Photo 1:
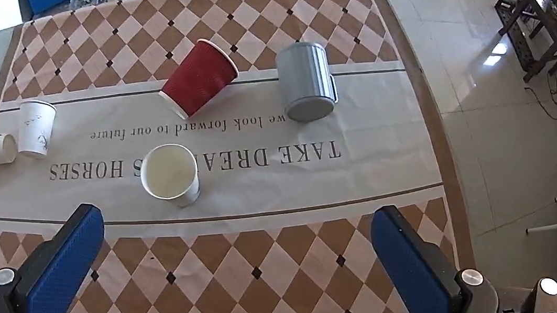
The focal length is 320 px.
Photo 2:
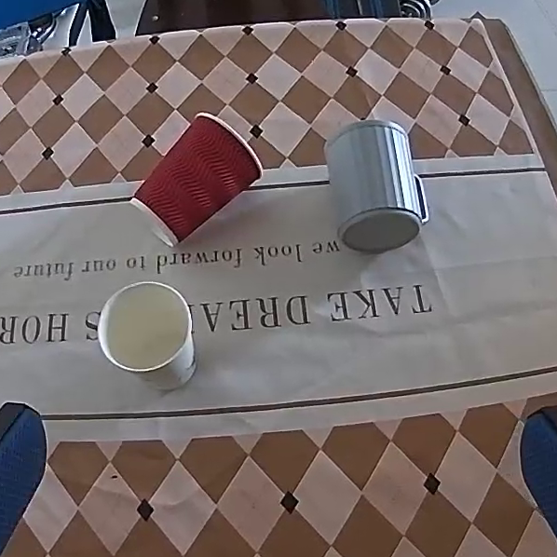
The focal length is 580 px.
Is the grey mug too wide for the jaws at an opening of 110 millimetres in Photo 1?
no
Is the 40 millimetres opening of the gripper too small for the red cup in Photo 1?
yes
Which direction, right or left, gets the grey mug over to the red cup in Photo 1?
left
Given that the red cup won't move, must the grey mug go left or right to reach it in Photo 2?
left
